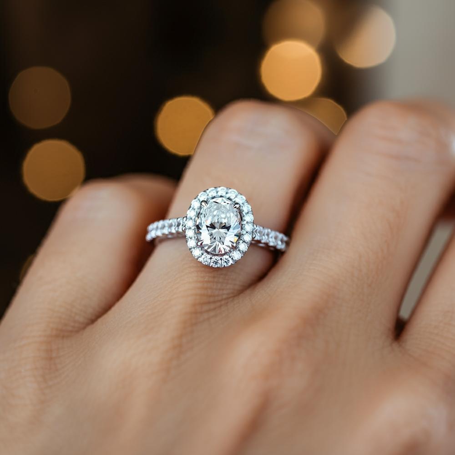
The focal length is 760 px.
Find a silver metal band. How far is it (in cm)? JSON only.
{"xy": [181, 227], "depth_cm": 10.7}
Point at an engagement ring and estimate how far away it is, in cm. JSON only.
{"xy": [218, 229], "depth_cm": 10.6}
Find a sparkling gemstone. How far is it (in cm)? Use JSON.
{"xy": [218, 226], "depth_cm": 10.6}
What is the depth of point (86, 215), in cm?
12.0
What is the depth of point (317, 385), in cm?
9.6
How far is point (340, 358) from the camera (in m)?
0.10
